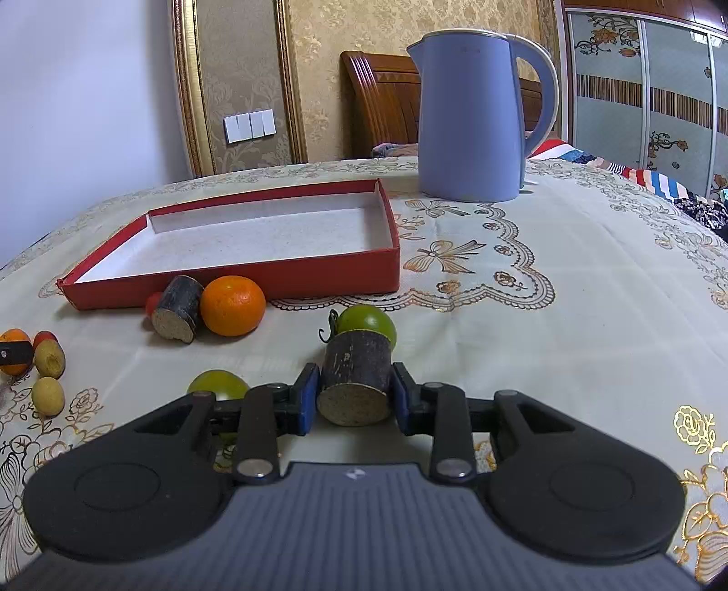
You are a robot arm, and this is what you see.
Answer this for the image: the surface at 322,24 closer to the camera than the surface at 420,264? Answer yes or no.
no
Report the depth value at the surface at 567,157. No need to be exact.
The range from the camera to the surface at 567,157 is 146 cm.
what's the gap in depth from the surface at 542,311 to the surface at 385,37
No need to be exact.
Behind the surface at 542,311, at a greater camera distance, sits the surface at 385,37, by 98 cm.
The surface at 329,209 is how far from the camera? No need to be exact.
The surface at 329,209 sits 39 cm from the camera.
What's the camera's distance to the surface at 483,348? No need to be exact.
The surface at 483,348 sits 18 cm from the camera.
